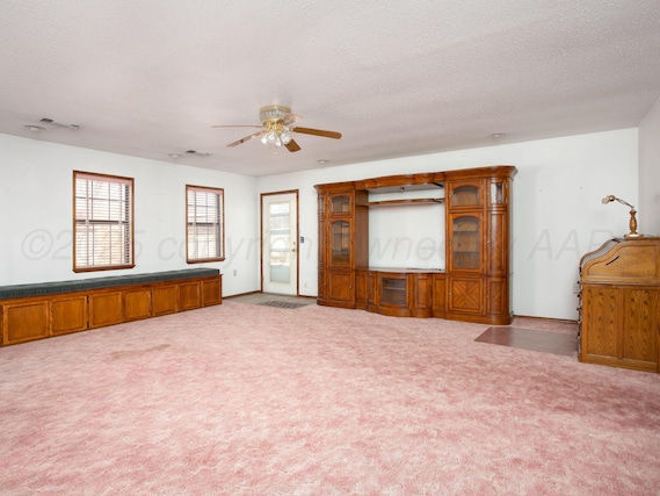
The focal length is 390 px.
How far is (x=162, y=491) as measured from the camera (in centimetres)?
187

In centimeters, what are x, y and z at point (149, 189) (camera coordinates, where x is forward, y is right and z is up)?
(660, -310, 99)

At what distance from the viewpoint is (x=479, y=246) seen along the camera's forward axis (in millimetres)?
5616

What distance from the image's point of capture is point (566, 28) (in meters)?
2.67

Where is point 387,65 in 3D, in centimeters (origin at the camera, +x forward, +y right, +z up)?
(313, 46, 145)

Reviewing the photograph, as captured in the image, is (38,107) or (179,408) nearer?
(179,408)

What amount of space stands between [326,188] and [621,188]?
4.22 meters

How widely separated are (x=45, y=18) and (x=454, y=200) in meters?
5.02

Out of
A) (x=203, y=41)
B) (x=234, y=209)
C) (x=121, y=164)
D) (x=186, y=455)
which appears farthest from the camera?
(x=234, y=209)

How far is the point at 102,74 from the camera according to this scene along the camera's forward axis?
125 inches

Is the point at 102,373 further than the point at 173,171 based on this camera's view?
No

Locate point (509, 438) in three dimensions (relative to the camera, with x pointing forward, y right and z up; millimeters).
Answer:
(2418, 1087, -1153)

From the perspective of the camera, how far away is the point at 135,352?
416 centimetres

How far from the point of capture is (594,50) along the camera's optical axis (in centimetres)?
298

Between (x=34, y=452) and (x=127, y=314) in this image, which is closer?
(x=34, y=452)

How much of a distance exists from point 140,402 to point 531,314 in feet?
17.4

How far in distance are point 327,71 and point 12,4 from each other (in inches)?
81.6

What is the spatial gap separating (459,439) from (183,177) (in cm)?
640

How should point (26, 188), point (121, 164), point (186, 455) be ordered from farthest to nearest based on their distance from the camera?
1. point (121, 164)
2. point (26, 188)
3. point (186, 455)

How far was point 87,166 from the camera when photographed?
5.74 m

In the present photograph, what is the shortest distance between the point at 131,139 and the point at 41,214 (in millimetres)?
1597

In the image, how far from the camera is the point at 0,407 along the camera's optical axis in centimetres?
279

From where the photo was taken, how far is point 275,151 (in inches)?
220
